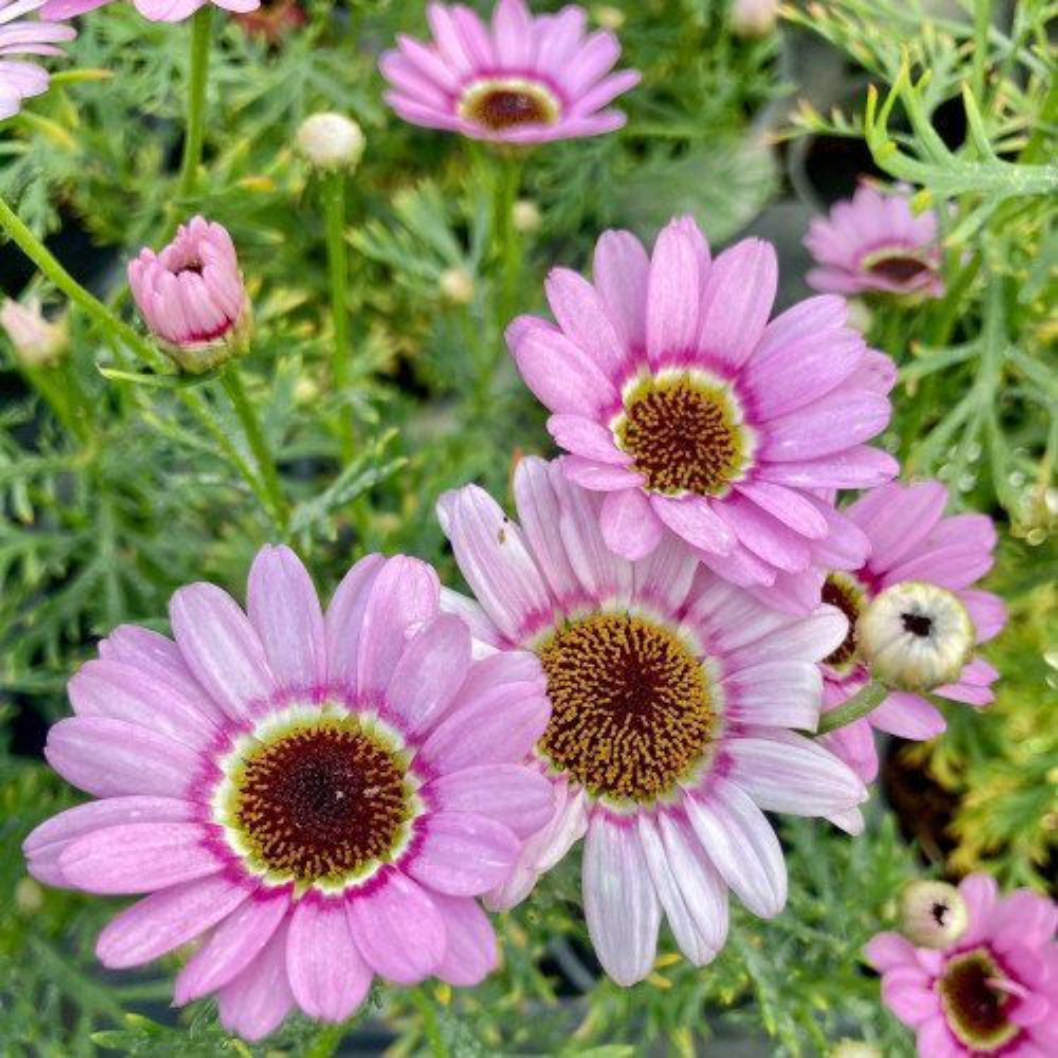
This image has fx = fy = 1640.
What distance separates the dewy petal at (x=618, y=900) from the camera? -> roughly 157 millimeters
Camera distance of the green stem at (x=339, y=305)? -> roughly 198 millimeters
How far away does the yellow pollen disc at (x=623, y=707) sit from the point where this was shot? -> roughly 168 millimeters
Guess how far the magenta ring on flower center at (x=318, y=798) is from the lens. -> roughly 168 millimeters
